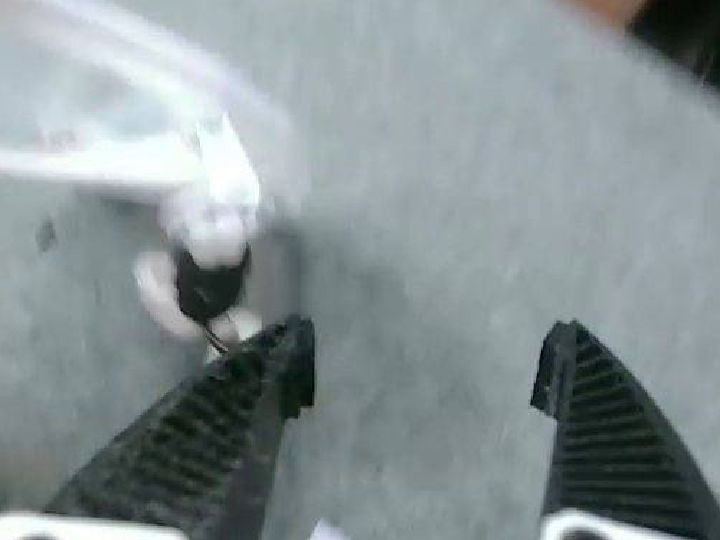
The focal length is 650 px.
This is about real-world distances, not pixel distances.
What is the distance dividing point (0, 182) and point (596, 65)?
35.6 cm

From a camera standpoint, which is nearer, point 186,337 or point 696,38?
point 186,337

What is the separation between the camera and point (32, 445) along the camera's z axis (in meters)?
0.273

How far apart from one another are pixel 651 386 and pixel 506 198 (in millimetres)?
124

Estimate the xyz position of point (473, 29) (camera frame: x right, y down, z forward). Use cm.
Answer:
(7.4, -15.7, 41.5)

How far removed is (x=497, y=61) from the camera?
407 mm

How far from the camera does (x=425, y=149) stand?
1.207 ft

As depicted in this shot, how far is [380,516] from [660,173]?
260 millimetres

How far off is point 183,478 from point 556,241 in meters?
0.301

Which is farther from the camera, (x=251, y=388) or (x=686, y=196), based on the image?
(x=686, y=196)

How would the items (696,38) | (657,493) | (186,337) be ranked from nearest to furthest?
(657,493) < (186,337) < (696,38)

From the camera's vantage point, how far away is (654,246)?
364mm

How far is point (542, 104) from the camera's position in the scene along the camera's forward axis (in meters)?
0.397

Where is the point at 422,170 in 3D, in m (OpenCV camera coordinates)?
(0.035, -0.056, 0.361)

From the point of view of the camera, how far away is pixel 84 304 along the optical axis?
300 mm

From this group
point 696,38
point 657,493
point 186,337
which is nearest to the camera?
point 657,493

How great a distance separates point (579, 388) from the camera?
10.8 cm

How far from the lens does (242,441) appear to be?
0.096 meters

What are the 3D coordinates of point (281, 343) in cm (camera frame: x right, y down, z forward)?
(-1.4, 1.4, 12.1)

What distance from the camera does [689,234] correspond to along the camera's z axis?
372 mm

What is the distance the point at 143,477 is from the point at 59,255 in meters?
0.249

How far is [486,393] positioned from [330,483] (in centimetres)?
8.4

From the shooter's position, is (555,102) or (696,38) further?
(696,38)
